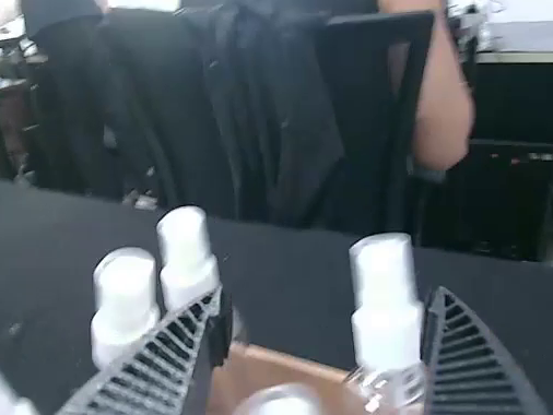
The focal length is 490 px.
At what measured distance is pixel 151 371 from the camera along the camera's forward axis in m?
0.10

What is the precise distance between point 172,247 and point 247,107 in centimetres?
47.0

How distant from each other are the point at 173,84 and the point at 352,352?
496 mm

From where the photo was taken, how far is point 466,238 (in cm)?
159.0

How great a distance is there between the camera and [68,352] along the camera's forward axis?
35.8 cm

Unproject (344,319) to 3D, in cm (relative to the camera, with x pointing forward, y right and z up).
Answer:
(35.4, 4.9, -8.0)

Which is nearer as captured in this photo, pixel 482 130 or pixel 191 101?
pixel 191 101

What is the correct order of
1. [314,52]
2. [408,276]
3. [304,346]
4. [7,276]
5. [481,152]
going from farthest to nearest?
[481,152], [314,52], [7,276], [304,346], [408,276]

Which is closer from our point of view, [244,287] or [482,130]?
[244,287]

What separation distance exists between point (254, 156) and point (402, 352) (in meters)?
0.54

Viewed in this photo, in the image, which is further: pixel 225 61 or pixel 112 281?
pixel 225 61

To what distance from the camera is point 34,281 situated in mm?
447

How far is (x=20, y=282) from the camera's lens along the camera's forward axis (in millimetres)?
448

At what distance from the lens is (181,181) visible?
0.78m

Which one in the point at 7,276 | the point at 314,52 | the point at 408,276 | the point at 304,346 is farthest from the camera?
the point at 314,52

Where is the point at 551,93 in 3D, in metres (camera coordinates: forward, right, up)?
(1.432, 0.787, 0.327)

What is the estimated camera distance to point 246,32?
612 mm

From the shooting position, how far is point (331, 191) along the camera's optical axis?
2.267 ft

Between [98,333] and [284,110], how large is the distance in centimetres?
48.4

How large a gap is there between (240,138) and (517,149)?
1.04 meters

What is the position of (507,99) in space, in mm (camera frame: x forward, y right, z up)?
(1461, 675, 314)

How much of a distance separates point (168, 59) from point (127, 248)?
0.31 meters

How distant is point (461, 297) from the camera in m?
0.36
